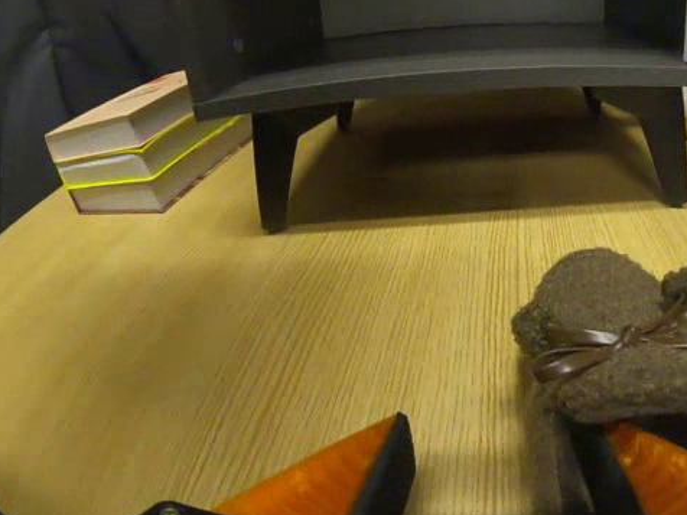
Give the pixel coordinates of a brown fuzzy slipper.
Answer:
[632, 349]

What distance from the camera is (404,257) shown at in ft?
1.009

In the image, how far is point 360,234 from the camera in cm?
34.6

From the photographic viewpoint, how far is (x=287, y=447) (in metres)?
0.206

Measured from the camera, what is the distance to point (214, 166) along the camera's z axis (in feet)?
1.715

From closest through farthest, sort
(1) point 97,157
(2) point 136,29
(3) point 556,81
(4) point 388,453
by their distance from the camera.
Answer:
(4) point 388,453
(3) point 556,81
(1) point 97,157
(2) point 136,29

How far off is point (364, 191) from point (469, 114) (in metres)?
0.217

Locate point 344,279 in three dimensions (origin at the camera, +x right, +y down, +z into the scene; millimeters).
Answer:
(0, 16, 305)

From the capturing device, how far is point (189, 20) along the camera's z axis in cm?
25.8

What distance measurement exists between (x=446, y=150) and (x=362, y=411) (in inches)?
12.61

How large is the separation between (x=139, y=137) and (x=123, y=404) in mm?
277

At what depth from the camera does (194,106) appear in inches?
11.55

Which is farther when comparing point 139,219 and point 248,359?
point 139,219

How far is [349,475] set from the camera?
0.119 meters

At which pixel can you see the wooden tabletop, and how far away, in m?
[163,342], 0.296 m

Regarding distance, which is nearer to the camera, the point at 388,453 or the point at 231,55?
the point at 388,453

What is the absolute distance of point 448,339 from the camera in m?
0.236

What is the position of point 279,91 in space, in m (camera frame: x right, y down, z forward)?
(-0.045, -0.115, 0.277)

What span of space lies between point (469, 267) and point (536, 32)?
26.6 cm
